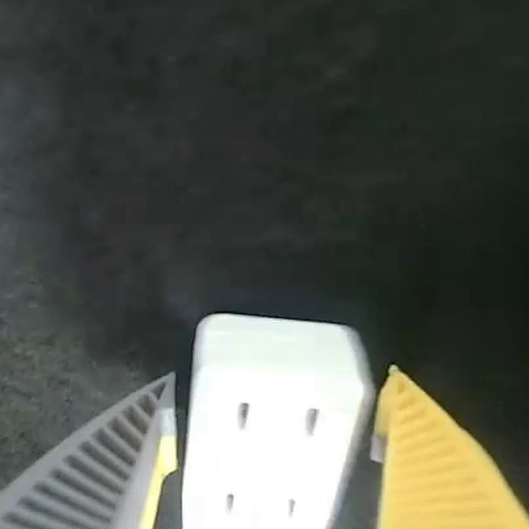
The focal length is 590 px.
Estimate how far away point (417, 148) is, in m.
0.11
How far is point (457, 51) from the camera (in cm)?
9.9
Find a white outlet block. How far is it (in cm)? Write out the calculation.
Location: (280, 396)
Edges: (189, 434), (355, 448)
Apparent span = sqrt((355 - 189)^2 + (448 - 434)^2) = 167 px
Actual span: about 3.0 cm
Distance from the camera = focal length * actual span / apparent span = 590 * 3.0 / 167 = 10.6 cm
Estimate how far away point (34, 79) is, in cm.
10.2
